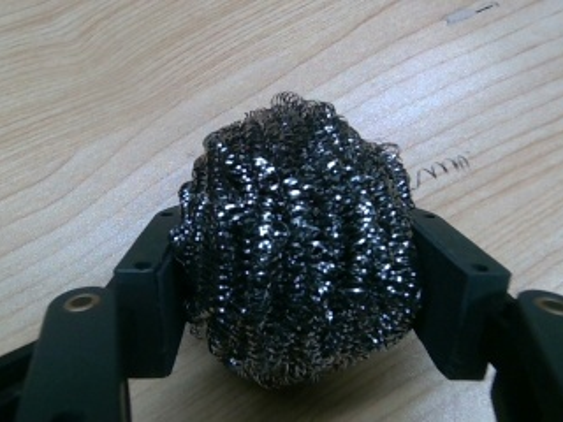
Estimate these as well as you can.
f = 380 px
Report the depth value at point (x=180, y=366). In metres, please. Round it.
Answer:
Estimated at 0.11 metres.
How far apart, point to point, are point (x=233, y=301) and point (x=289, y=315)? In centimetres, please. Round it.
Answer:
Close to 1 centimetre.
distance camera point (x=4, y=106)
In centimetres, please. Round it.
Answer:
About 13 centimetres from the camera.
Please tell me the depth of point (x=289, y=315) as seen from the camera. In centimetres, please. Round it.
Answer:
The camera is 7 centimetres from point (x=289, y=315).
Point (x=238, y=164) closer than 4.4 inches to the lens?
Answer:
Yes
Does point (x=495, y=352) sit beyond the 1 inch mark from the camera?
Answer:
Yes
